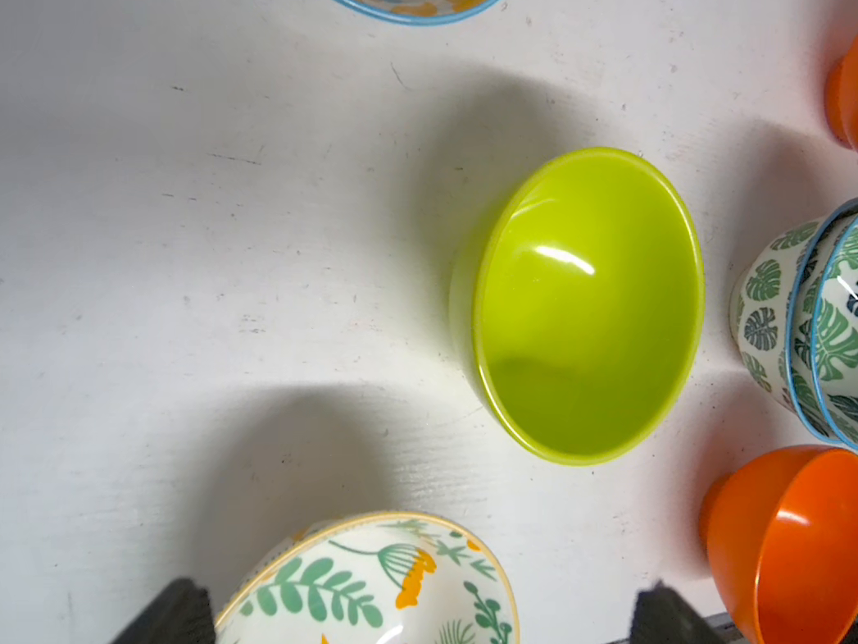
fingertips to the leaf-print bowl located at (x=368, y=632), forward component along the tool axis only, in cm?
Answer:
It's 8.6 centimetres.
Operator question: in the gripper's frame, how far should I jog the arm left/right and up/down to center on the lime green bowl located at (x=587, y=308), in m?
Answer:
The sideways and vertical offset from the gripper's axis to the lime green bowl located at (x=587, y=308) is 0.073 metres right and 0.030 metres down.
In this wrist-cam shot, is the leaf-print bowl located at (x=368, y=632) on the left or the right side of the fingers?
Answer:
The answer is left.
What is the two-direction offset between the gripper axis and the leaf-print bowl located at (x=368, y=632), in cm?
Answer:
To line the gripper up with the leaf-print bowl located at (x=368, y=632) in its own frame, it should move 2.5 centimetres left and 13.7 centimetres down.
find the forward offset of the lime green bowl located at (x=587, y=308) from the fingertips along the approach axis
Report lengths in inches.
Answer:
Looks like 6.3 inches.
